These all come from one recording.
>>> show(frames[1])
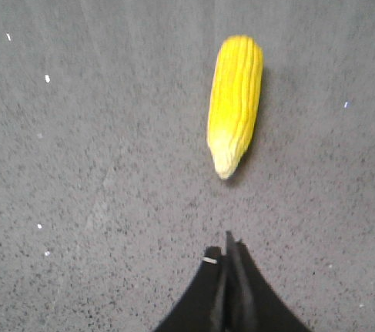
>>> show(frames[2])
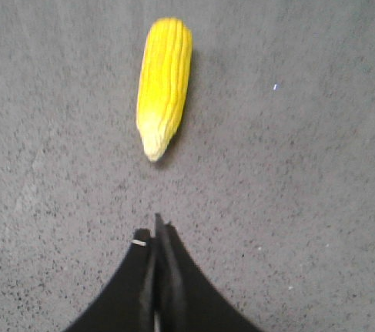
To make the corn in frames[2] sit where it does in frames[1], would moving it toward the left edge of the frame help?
no

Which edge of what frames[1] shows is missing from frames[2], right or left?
left

